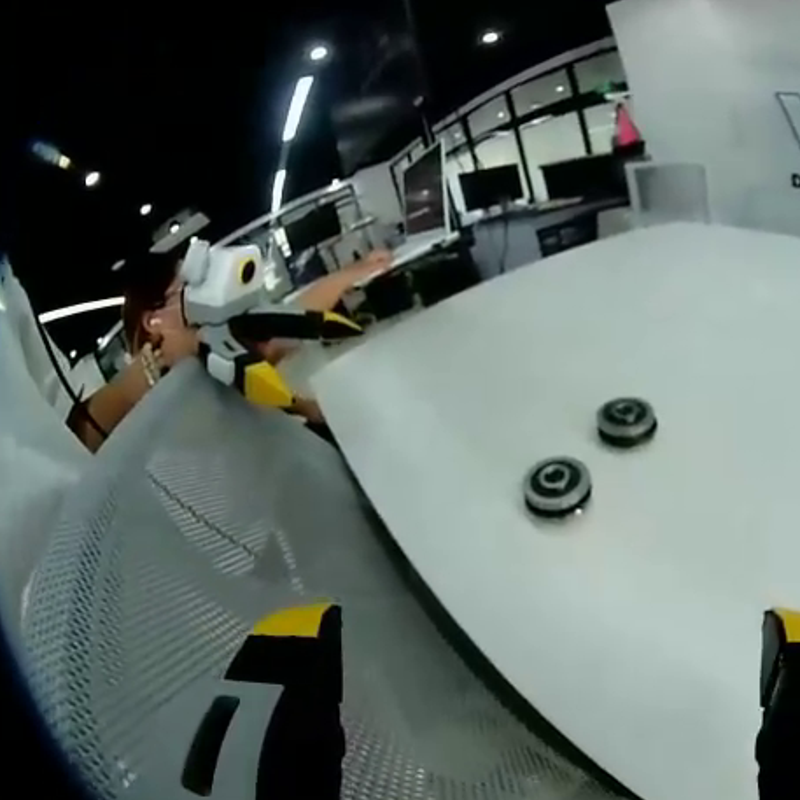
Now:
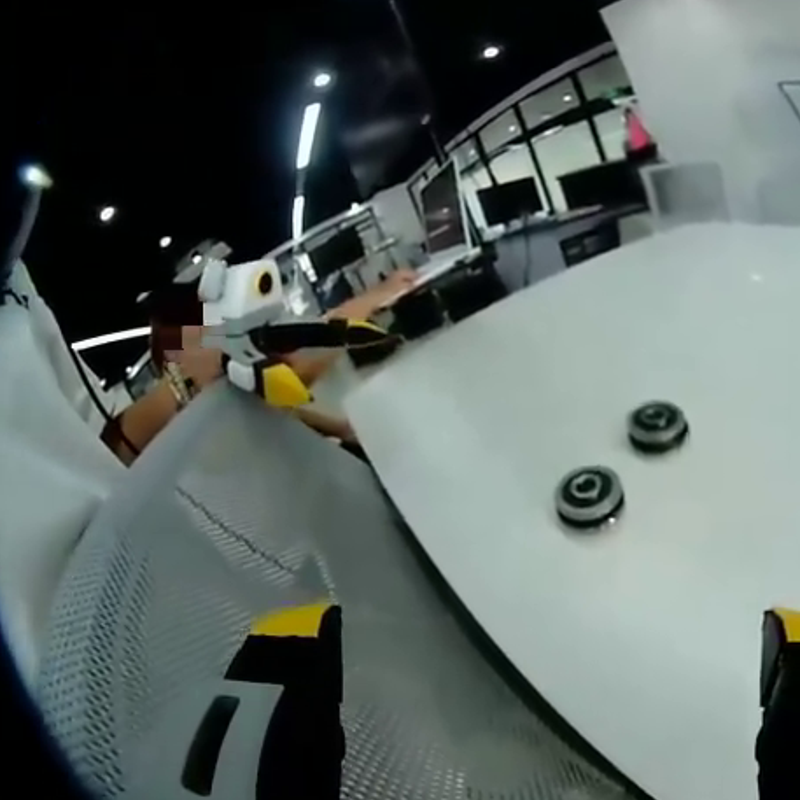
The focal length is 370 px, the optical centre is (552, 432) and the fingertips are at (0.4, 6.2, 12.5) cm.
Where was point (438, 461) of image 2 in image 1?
[406, 446]
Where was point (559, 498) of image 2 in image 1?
[527, 487]
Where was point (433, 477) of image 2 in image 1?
[400, 462]
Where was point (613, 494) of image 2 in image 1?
[581, 486]
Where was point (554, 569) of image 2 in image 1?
[520, 558]
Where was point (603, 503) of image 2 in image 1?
[571, 494]
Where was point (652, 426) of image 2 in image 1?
[621, 420]
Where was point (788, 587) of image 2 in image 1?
[758, 586]
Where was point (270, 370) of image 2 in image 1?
[252, 367]
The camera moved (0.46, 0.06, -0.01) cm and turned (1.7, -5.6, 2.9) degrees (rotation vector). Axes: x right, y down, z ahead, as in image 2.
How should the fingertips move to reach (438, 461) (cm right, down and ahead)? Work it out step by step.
Match in image 1: (406, 446)
Lens distortion: small
Corrected for the turn = (406, 446) rotated by (-1.7, 5.6, -2.9) degrees = (447, 463)
Disparity in x = 447 - 438 = 9 px, too small to triangulate
Estimated depth ≈ 32.7 cm
Right of the camera ≈ -10.4 cm
Down from the camera ≈ 2.6 cm
From the fingertips = (right, down, depth) - fingertips = (-10.4, 2.6, 32.7) - (0.4, 6.2, 12.5) = (-10.8, -3.6, 20.2) cm
Would closing now pinch that exact spot? no
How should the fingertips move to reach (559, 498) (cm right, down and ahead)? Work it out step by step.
Match in image 1: (527, 487)
Lens distortion: small
Corrected for the turn = (527, 487) rotated by (-1.7, 5.6, -2.9) degrees = (566, 498)
Disparity in x = 566 - 559 = 7 px, too small to triangulate
Estimated depth ≈ 22.3 cm
Right of the camera = (x - centre x) · depth / focal length = (559 - 552) · 22.3 / 370 = 0.4 cm
Down from the camera = (y - centre y) · depth / focal length = (498 - 432) · 22.3 / 370 = 4.0 cm
From the fingertips = (right, down, depth) - fingertips = (0.4, 4.0, 22.3) - (0.4, 6.2, 12.5) = (0.0, -2.2, 9.8) cm
Would closing now pinch that exact spot? no
